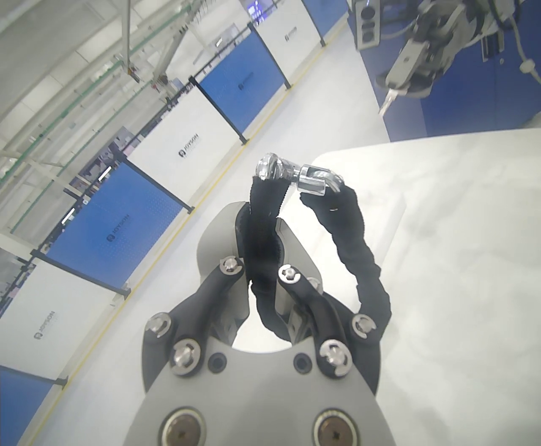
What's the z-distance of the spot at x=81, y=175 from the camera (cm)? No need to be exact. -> 380 cm.
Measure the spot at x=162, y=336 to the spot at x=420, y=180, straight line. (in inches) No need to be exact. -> 21 in.
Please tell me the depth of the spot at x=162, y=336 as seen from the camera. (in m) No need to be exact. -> 0.07 m.
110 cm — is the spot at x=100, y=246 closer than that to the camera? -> No.
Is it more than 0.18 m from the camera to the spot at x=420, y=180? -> Yes.
